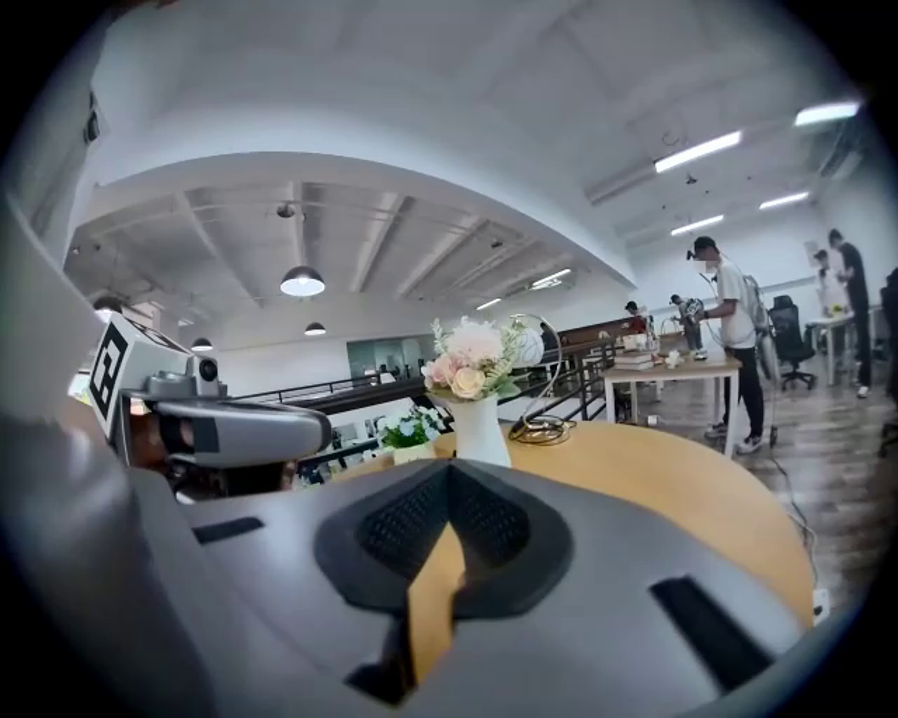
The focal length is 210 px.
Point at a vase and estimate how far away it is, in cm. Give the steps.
Location: (479, 435)
Endpoints: (456, 438), (502, 430)
Size in the image = sqrt((502 - 456)^2 + (438 - 430)^2) = 47 px
Actual size: about 6.5 cm
Distance = focal length * actual size / size in the image = 210 * 6.5 / 47 = 29.0 cm
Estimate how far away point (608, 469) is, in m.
0.36
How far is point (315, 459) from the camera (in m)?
0.65
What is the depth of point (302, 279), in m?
1.80
